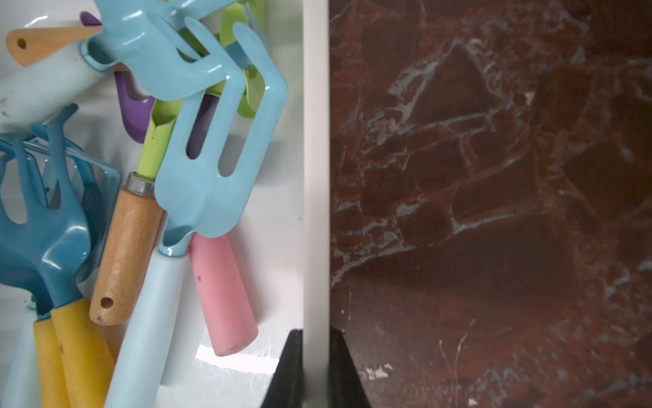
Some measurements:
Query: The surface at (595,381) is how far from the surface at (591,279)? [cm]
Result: 4.9 centimeters
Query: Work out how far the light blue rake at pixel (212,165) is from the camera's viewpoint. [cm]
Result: 11.4 centimeters
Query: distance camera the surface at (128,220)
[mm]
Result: 129 millimeters
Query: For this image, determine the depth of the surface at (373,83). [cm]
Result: 14.3 centimeters
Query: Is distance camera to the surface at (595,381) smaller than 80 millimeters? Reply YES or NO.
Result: NO
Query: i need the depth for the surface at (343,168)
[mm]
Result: 145 millimeters
